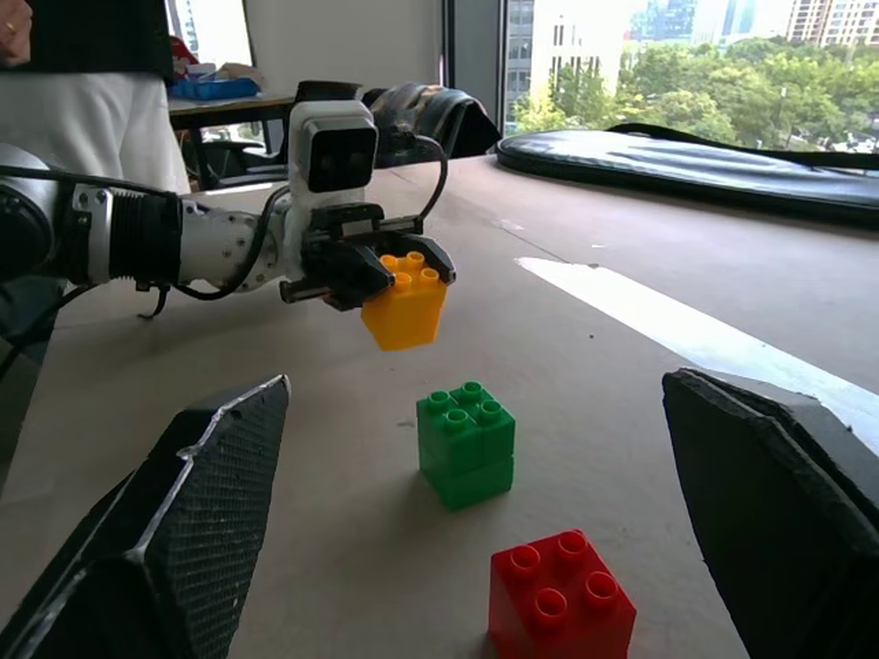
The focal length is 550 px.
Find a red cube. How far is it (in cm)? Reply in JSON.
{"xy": [559, 607], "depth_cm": 14.7}
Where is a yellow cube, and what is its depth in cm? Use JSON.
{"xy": [401, 319], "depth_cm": 29.1}
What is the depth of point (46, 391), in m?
0.315
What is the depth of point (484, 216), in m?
0.601
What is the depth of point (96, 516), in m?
0.061
